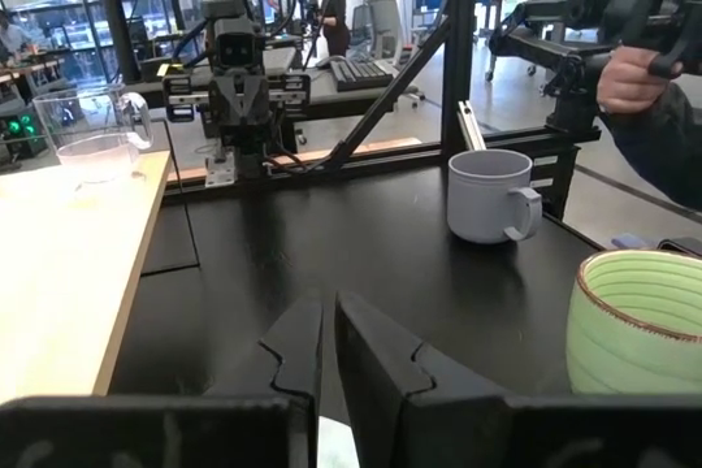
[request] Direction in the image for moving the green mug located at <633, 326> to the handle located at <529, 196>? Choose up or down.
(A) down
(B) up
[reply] B
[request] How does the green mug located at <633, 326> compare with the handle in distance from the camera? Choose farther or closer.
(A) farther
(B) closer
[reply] B
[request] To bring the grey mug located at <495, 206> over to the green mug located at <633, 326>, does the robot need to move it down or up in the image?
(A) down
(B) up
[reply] A
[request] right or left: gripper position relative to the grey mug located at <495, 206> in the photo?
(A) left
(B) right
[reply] A
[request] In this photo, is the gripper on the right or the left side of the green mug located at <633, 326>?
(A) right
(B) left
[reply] B
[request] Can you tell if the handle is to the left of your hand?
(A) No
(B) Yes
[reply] A
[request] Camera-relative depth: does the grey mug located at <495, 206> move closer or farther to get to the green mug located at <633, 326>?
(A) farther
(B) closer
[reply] B
